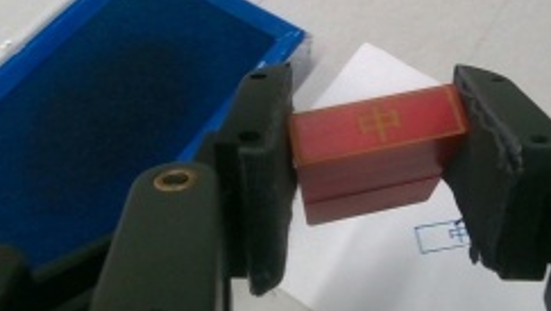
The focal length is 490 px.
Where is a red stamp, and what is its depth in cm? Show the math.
Location: (373, 150)
Endpoints: (294, 171), (463, 137)
Size in pixels = √((463 − 294)² + (171 − 137)²) = 172 px
Actual size ≈ 3.5 cm
Distance from the camera = focal length × actual size ÷ size in pixels = 490 × 3.5 ÷ 172 = 10.0 cm
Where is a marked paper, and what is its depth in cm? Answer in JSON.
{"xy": [402, 278], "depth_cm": 16.9}
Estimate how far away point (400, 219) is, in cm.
17.8
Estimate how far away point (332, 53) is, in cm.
20.8
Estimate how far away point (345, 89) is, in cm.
20.1
